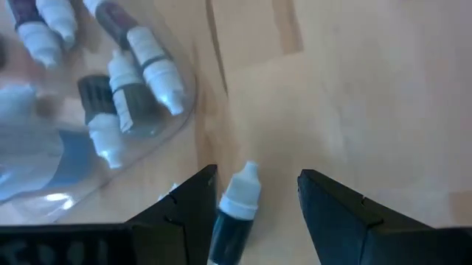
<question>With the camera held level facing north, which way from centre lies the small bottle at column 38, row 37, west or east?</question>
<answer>west</answer>
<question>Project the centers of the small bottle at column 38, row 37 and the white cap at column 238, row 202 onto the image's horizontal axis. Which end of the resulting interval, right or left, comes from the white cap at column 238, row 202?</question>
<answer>right</answer>
